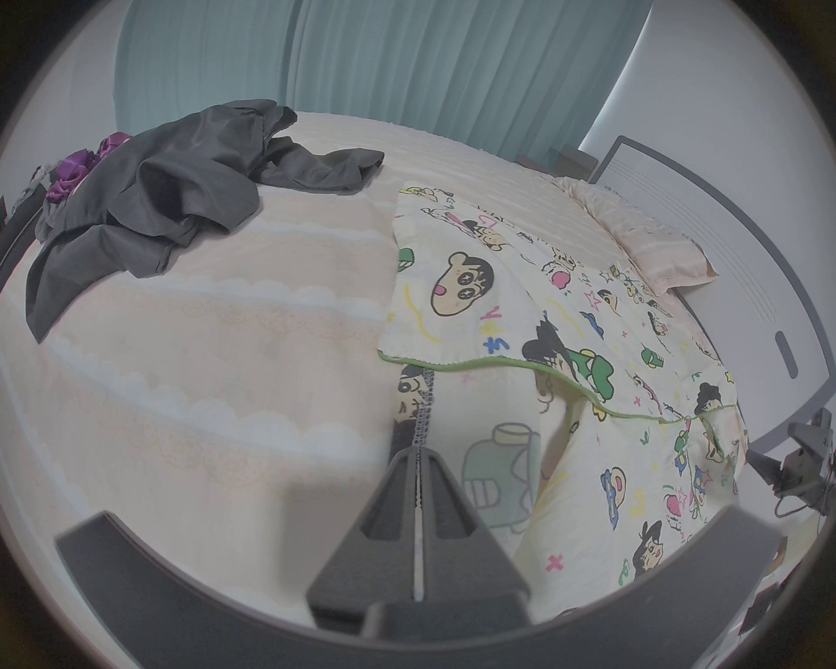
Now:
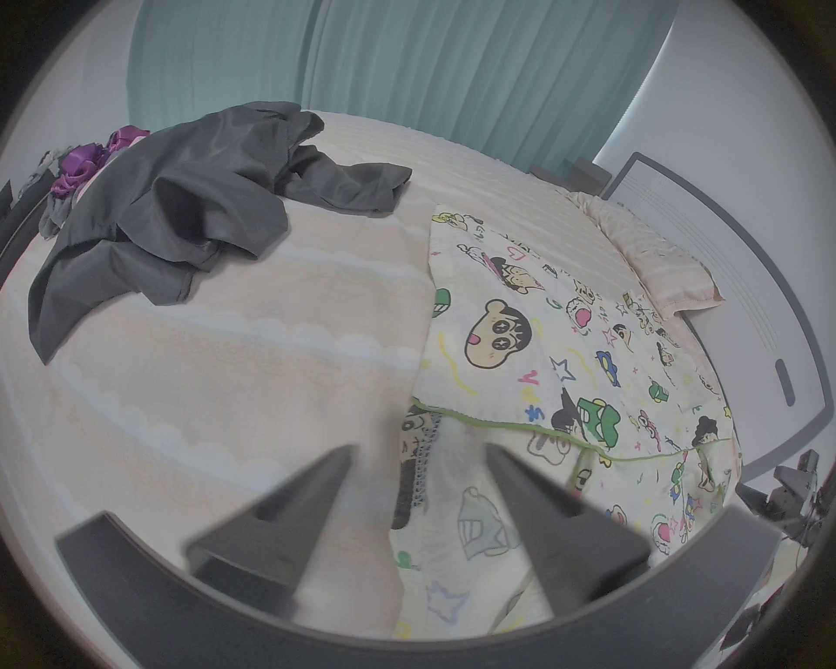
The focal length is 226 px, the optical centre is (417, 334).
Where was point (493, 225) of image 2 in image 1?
[466, 198]
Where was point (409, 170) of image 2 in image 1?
[381, 154]
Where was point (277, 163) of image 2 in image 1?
[251, 151]
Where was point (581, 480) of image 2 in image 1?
[570, 433]
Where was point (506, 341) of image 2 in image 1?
[471, 291]
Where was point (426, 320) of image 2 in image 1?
[389, 275]
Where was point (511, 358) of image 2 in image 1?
[475, 303]
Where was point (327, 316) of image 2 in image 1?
[287, 273]
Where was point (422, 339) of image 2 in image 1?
[380, 290]
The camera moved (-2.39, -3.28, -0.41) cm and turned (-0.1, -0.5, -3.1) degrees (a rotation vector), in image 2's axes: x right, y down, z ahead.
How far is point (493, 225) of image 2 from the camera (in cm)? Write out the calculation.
Same point in image 1: (466, 198)
Lens distortion: too large to triangulate
Depth ≈ 29.3 cm
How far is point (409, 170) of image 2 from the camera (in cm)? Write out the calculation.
Same point in image 1: (381, 154)
Lens distortion: too large to triangulate
Depth ≈ 27.4 cm
